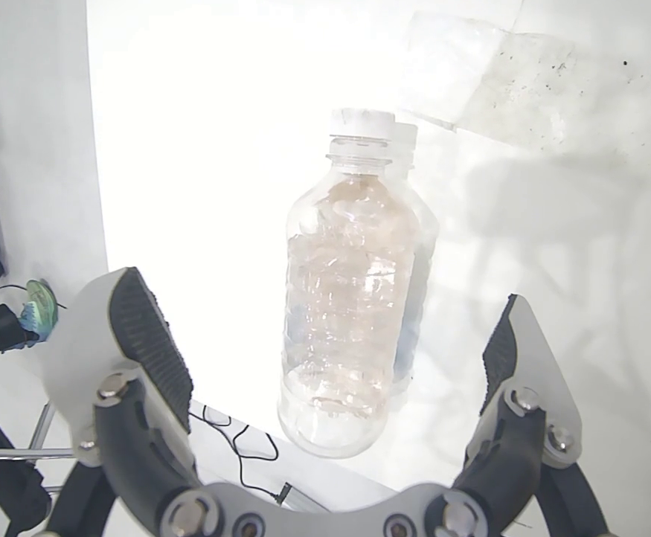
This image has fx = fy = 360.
I want to know how far point x=233, y=183 is from the camera.
A) 2.6 cm
B) 11.4 cm
C) 23.8 cm
D) 5.4 cm
C
I want to know how far point x=647, y=535 is from the camera.
A) 40.3 cm
B) 84.7 cm
C) 177.9 cm
D) 19.2 cm
D
I want to know how far point x=435, y=385 is from the camera.
A) 22.1 cm
B) 11.1 cm
C) 5.6 cm
D) 2.8 cm
A
I want to know how far point x=567, y=263 is from the camera.
A) 54.2 cm
B) 25.3 cm
C) 37.0 cm
D) 17.3 cm
D
I want to know how far point x=8, y=127 is from the camera.
A) 59.9 cm
B) 87.1 cm
C) 126.7 cm
D) 184.3 cm
C
I want to know how far point x=212, y=168 is from the camera.
A) 5.9 cm
B) 11.9 cm
C) 24.2 cm
C
Where along the depth axis is point x=222, y=192, counting from the camera?
A) 24.4 cm
B) 11.8 cm
C) 2.8 cm
D) 5.7 cm
A
